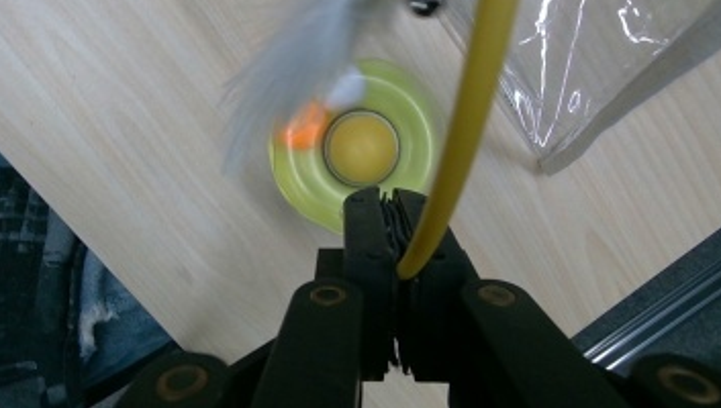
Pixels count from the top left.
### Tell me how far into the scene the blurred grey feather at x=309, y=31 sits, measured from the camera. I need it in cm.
About 24.6 centimetres.

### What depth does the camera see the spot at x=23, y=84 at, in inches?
Looks like 9.1 inches.

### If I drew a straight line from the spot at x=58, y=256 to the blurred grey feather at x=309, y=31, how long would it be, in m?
Looks like 0.197 metres.

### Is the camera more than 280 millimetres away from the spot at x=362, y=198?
nope

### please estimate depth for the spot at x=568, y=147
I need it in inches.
About 11.0 inches.

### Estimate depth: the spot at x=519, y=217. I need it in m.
Around 0.285 metres.

